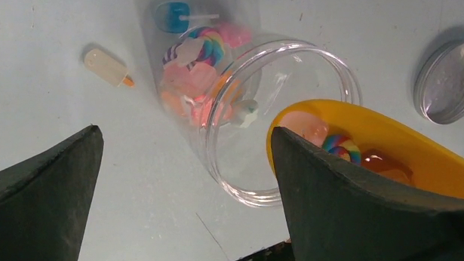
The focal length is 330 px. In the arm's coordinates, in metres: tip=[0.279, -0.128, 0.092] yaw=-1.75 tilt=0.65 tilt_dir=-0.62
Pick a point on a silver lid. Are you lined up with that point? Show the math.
Silver lid: pixel (453, 72)
Spot straight below the gripper: (146, 86)
Error right in the image ≈ 0.310 m
Error up in the image ≈ -0.014 m (as if seen from straight overhead; perspective puts the point's pixel above the landing spot)
Image right, in the arm's axes = (cos(yaw), sin(yaw)) = (cos(-1.75), sin(-1.75)) = (-0.178, -0.984)
Image up, in the arm's axes = (-sin(yaw), cos(yaw)) = (0.984, -0.178)
Move = error right * image right + error up * image up = 0.310 * (-0.178, -0.984) + (-0.014) * (0.984, -0.178) = (-0.069, -0.303) m
New position = tip + move = (0.279, -0.128) + (-0.069, -0.303) = (0.210, -0.431) m
Length of the move = sqrt((-0.069)^2 + (-0.303)^2) = 0.311 m
Lined up (within 0.02 m)? 0.311 >= 0.02, so no
